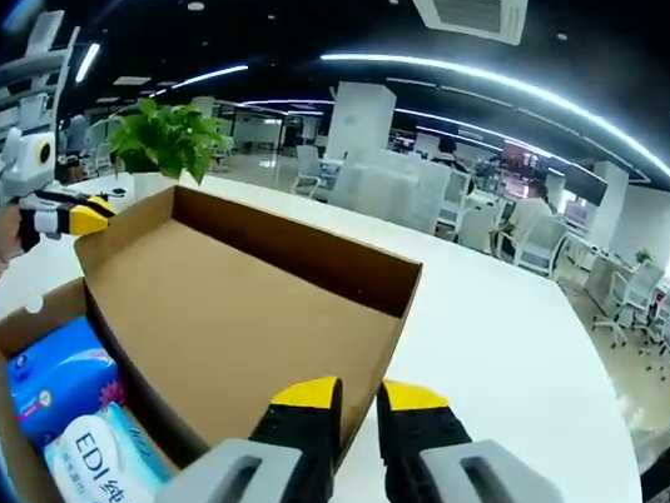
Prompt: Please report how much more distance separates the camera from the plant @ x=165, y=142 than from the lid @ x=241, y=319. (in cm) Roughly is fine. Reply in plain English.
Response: From the viewpoint, the plant @ x=165, y=142 is farther than the lid @ x=241, y=319 by approximately 35 cm.

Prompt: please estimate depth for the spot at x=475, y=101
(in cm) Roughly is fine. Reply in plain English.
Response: The spot at x=475, y=101 is at a depth of 380 cm.

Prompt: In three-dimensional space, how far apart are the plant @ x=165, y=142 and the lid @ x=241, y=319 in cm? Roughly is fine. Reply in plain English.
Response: A straight line from the plant @ x=165, y=142 to the lid @ x=241, y=319 would be 60 cm long.

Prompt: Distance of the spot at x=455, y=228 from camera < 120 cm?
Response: No

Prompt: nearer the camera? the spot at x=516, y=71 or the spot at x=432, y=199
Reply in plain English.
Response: The nearer to the camera, of the spot at x=516, y=71 and the spot at x=432, y=199, is the spot at x=432, y=199.

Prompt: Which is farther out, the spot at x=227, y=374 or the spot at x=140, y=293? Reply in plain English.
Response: Between the spot at x=227, y=374 and the spot at x=140, y=293, the one lying at greater depth is the spot at x=140, y=293.

